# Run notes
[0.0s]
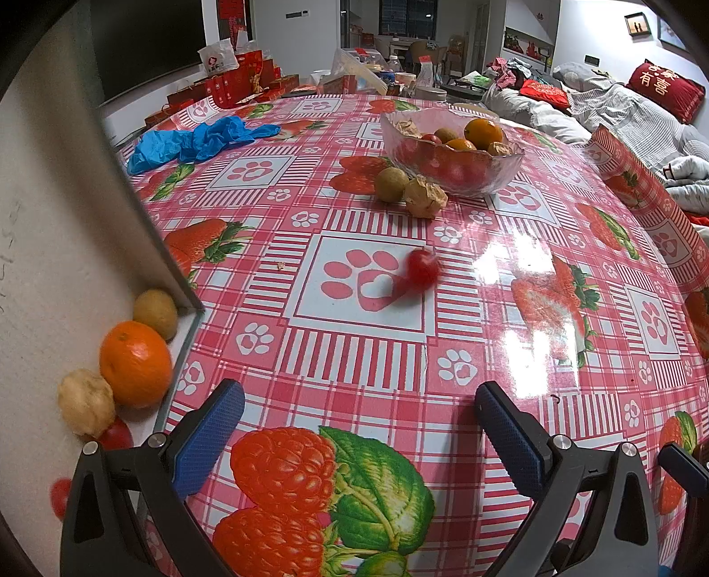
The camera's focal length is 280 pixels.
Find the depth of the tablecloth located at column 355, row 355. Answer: The distance from the camera to the tablecloth located at column 355, row 355 is 123 mm.
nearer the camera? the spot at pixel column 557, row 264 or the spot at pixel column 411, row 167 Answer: Comparing the spot at pixel column 557, row 264 with the spot at pixel column 411, row 167, the nearer to the camera is the spot at pixel column 557, row 264.
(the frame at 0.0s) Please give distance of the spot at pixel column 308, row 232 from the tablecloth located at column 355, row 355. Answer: The Euclidean distance from the spot at pixel column 308, row 232 to the tablecloth located at column 355, row 355 measures 91 mm.
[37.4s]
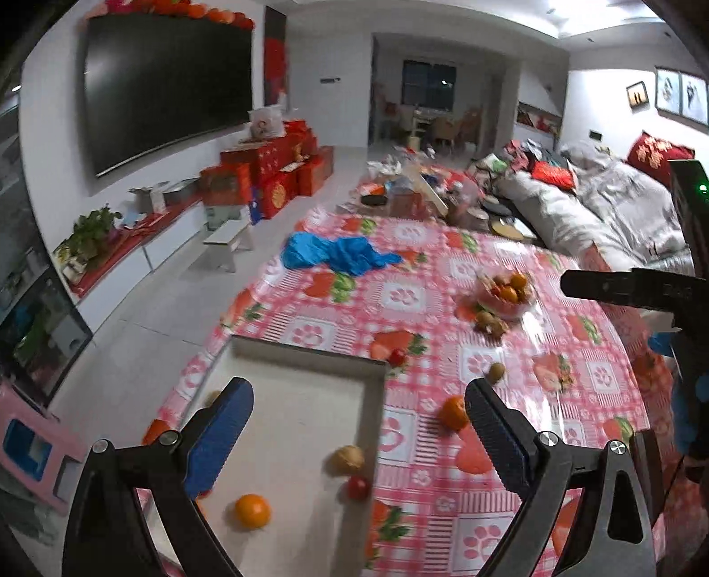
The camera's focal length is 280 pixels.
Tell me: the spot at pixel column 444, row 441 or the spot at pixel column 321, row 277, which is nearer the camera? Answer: Of the two, the spot at pixel column 444, row 441 and the spot at pixel column 321, row 277, the one nearest the camera is the spot at pixel column 444, row 441.
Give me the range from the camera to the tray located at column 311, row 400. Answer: The tray located at column 311, row 400 sits 303 mm from the camera.
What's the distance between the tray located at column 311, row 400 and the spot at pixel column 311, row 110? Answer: In the real scene, the tray located at column 311, row 400 and the spot at pixel column 311, row 110 are separated by 4775 mm, point to point.
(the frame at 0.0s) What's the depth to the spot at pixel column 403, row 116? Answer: The depth at the spot at pixel column 403, row 116 is 223 mm.
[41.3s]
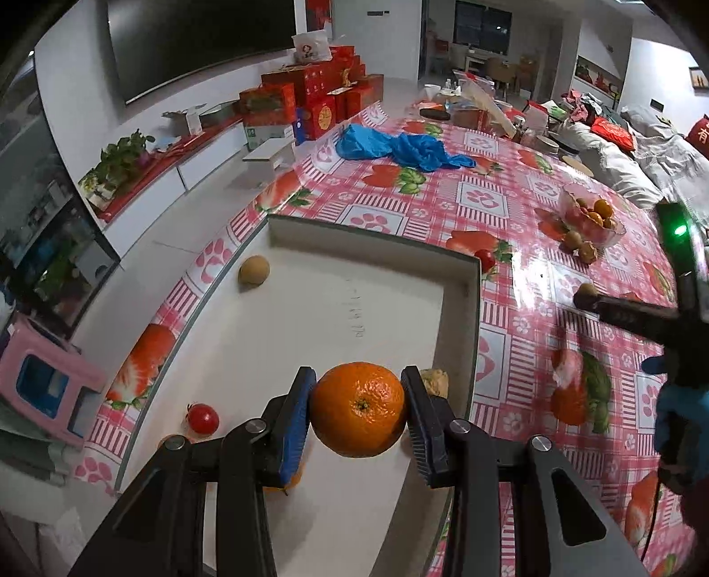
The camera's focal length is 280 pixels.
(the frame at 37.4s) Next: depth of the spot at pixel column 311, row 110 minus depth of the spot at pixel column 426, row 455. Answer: The spot at pixel column 311, row 110 is more remote from the camera than the spot at pixel column 426, row 455 by 3622 mm.
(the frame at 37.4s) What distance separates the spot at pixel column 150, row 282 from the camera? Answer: The distance between the camera and the spot at pixel column 150, row 282 comes out to 1327 mm.
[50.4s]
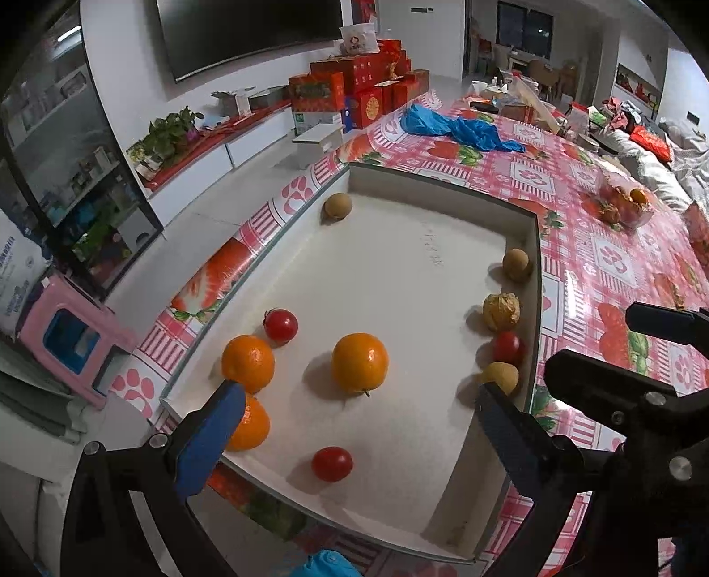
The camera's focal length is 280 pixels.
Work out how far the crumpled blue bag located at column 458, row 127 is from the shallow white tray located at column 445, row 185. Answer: From the crumpled blue bag located at column 458, row 127 to the shallow white tray located at column 445, row 185 it is 262 mm.
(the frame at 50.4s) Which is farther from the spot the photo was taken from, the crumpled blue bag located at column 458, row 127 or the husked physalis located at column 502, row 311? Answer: Of the crumpled blue bag located at column 458, row 127 and the husked physalis located at column 502, row 311, the one with the larger depth is the crumpled blue bag.
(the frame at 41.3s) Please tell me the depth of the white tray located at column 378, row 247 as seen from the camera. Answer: Seen from the camera, the white tray located at column 378, row 247 lies at a depth of 251 mm.
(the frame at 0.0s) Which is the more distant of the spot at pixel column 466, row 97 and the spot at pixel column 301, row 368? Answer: From the camera's viewpoint, the farther of the spot at pixel column 466, row 97 and the spot at pixel column 301, row 368 is the spot at pixel column 466, row 97.
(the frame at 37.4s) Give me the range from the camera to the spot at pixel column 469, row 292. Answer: The spot at pixel column 469, row 292 lies at roughly 481 mm from the camera.
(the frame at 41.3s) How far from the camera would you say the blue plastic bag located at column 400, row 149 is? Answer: The range from the camera to the blue plastic bag located at column 400, row 149 is 411 mm.
